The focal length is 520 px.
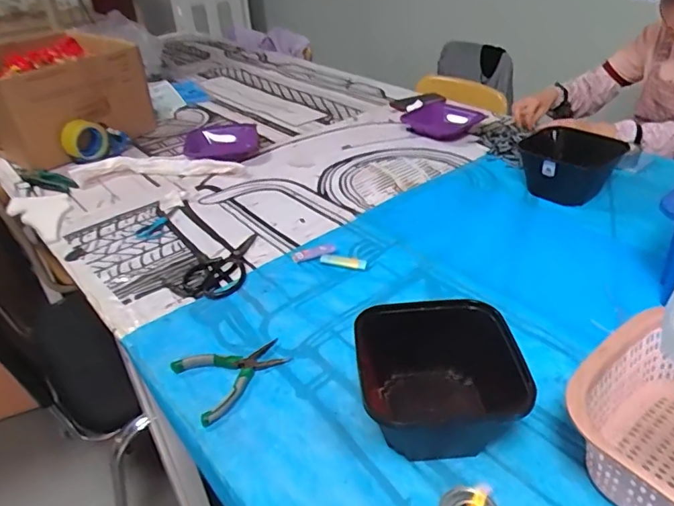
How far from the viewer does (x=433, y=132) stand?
1.528 metres

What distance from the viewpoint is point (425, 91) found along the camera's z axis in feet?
6.128

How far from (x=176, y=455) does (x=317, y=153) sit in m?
0.856

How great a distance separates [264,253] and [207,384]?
336 mm

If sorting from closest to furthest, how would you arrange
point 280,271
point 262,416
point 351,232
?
point 262,416 → point 280,271 → point 351,232

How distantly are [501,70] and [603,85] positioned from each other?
0.739 meters

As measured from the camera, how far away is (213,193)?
4.322 ft

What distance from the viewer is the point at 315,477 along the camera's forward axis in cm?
59.4

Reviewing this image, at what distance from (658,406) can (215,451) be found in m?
0.543

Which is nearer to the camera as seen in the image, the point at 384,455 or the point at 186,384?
the point at 384,455

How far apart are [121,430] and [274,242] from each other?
54.1cm

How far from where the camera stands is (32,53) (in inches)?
73.53

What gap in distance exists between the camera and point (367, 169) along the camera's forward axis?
1.298 meters

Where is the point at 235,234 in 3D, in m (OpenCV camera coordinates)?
(-0.214, -0.038, 1.094)

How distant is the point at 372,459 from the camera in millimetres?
595

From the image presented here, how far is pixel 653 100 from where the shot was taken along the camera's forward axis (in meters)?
1.502

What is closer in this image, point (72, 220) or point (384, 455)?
point (384, 455)

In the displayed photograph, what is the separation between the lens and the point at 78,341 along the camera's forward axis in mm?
1690

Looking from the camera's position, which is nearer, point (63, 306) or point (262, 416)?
point (262, 416)

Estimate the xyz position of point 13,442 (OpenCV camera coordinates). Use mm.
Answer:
(-992, 580, 1599)

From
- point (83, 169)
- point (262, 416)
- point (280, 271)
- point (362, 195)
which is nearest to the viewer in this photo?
point (262, 416)

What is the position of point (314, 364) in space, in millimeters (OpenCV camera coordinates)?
(-32, 159, 741)

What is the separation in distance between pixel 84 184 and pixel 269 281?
2.477 feet
